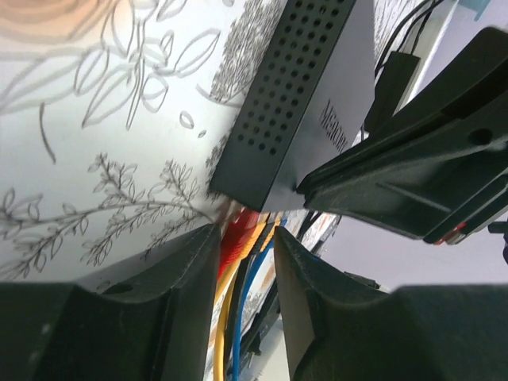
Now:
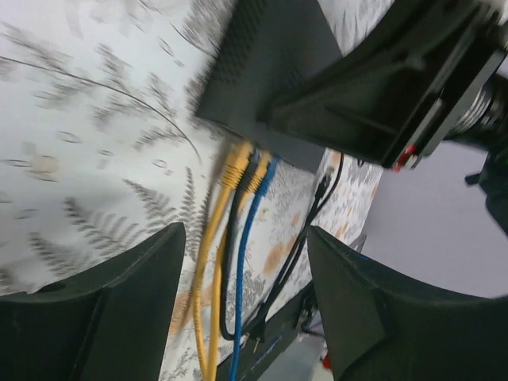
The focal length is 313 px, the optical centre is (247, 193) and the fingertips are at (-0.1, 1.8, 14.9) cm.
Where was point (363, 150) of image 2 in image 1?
[407, 225]
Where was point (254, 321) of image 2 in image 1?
[250, 333]
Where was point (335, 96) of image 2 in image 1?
[392, 173]
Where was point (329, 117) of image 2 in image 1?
[376, 192]
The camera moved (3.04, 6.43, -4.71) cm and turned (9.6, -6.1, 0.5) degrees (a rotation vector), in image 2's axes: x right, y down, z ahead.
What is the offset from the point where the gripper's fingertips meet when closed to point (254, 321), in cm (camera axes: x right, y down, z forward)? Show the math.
Same point in image 1: (250, 333)
Lens distortion: small
With the camera's turn undone = (250, 333) rotated by (-9.6, 6.1, -0.5) degrees = (287, 403)
Parallax in y = 403 - 321 = 82 px
Pixels from centre = 403 - 193 = 210 px
Depth = (focal length * move down - pixels from centre * move ahead) / parallax = (313 * 6.43 - 210 * (-4.71)) / 82 = (2012.59 - (-989.1)) / 82 = 3001.69 / 82 = 36.6 cm
Right of the camera = (x - centre x) * depth / focal length = (254 - 247) * 36.6 / 313 = 0.8 cm
Down from the camera = (y - centre y) * depth / focal length = (321 - 193) * 36.6 / 313 = 15.0 cm
Offset = (right, down, depth) - fingertips = (0.8, 15.0, 36.6) - (-0.1, 1.8, 14.9) = (0.9, 13.2, 21.7) cm
Is that point where the fingertips would close? no
